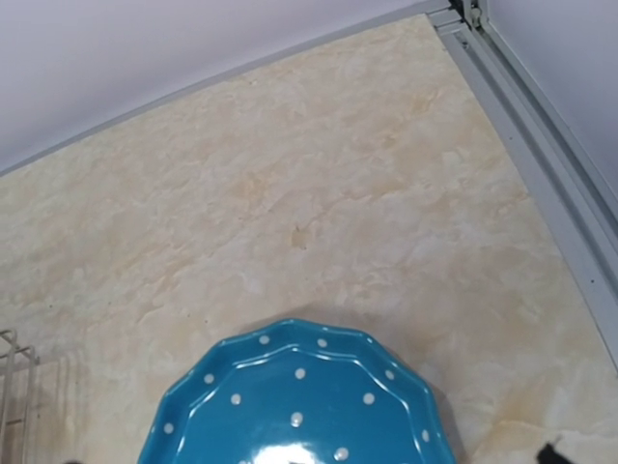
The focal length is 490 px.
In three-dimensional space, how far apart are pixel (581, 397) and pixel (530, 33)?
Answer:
32.5 cm
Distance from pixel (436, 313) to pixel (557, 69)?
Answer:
24.3 cm
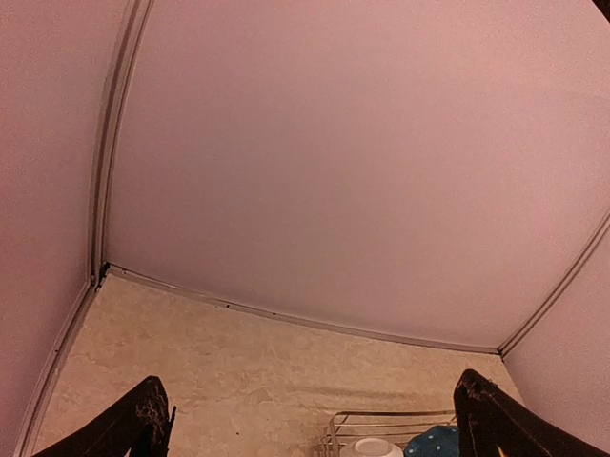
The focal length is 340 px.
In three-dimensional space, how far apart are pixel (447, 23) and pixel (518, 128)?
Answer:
25.5 cm
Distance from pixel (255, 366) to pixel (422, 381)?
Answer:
39.5 cm
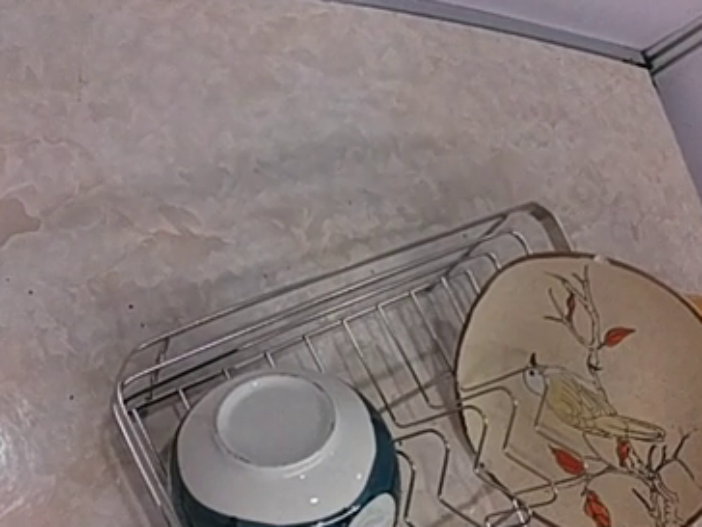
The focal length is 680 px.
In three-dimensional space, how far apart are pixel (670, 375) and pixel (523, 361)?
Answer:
10.3 cm
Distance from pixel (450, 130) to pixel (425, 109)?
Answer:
2.9 cm
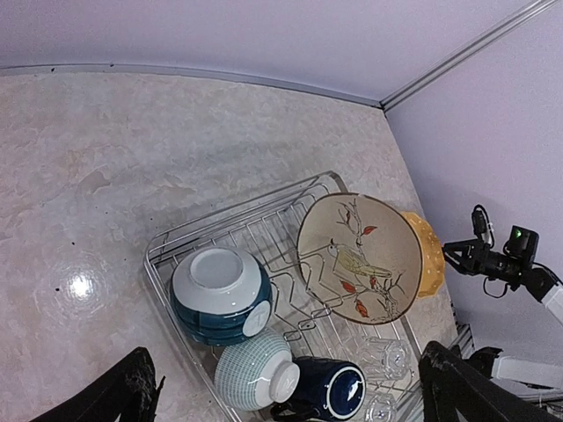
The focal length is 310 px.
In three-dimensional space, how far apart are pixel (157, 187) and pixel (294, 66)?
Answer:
41.0 cm
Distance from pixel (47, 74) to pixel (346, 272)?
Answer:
55.1 cm
